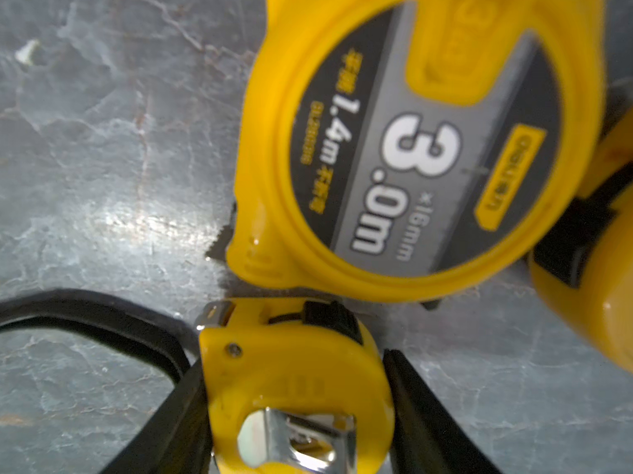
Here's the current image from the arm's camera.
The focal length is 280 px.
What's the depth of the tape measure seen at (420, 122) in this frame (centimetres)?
4.2 centimetres
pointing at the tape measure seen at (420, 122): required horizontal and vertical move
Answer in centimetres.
right by 1.8 centimetres / up by 8.1 centimetres
